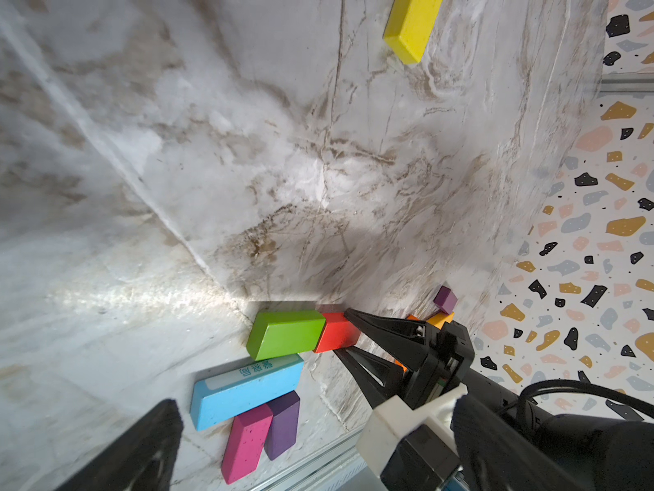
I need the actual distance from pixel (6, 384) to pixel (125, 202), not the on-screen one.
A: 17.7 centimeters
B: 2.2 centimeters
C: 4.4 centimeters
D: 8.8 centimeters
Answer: D
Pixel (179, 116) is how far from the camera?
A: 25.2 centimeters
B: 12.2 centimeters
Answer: B
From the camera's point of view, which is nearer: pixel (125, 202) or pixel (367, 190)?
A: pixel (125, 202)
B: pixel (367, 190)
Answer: A
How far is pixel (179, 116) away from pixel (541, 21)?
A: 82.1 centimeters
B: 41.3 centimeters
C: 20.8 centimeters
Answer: B
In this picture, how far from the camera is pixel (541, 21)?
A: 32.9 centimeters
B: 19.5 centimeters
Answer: A
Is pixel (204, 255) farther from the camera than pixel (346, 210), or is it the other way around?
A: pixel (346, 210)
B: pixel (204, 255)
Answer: A
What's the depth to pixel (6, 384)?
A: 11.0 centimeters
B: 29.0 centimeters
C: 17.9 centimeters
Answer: A
